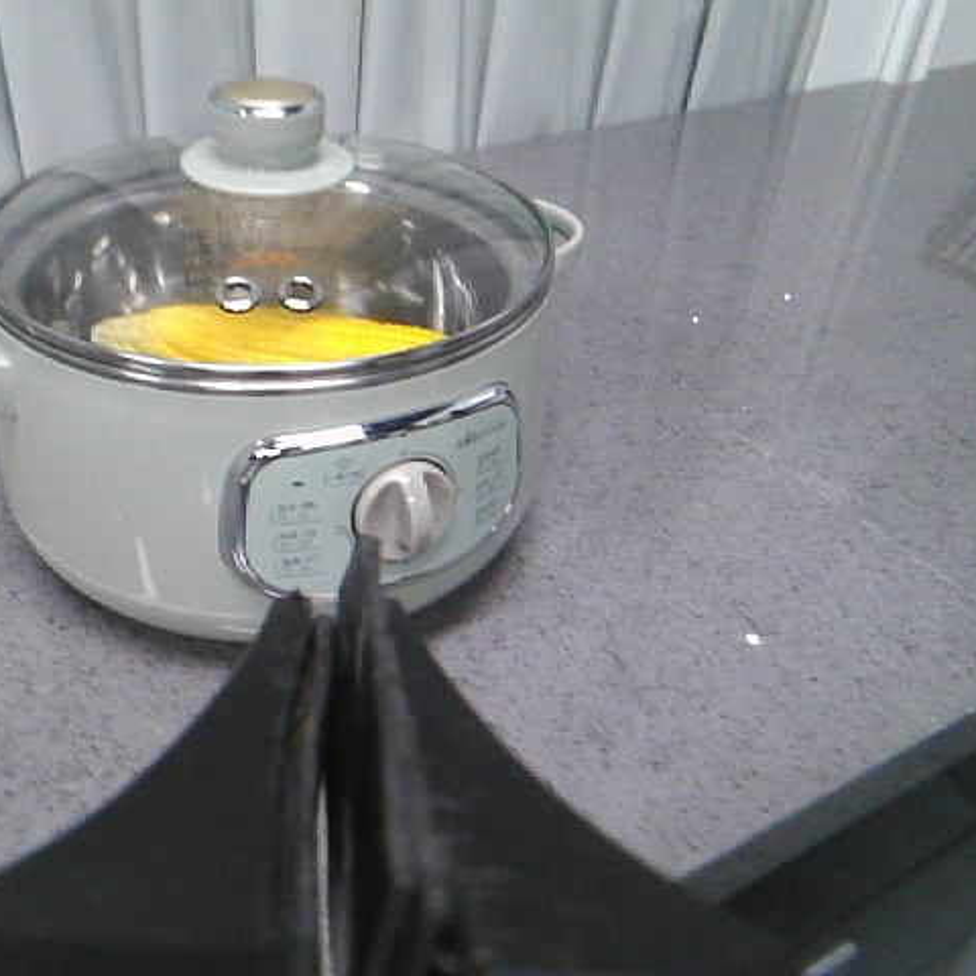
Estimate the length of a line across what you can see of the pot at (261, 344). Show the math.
Real size ≈ 20.6 cm
Edges: (111, 607), (333, 143)
Size in pixels = √((333 − 111)² + (607 − 143)²) = 514 px
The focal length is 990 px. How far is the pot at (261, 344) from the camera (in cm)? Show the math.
Distance = focal length × real size ÷ size in pixels = 990 × 20.6 ÷ 514 = 39.7 cm
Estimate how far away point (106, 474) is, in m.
0.352
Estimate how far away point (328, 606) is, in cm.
36.8
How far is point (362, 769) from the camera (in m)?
0.096
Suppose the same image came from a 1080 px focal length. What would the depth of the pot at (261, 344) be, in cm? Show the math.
Distance = focal length × real size ÷ size in pixels = 1080 × 20.6 ÷ 514 = 43.3 cm
